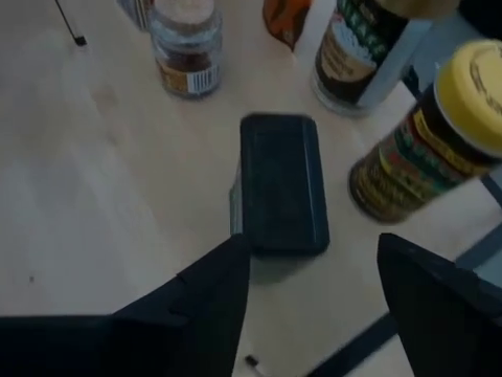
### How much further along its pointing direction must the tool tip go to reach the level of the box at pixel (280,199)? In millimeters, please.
16 mm.

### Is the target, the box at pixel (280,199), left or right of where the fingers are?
Left.

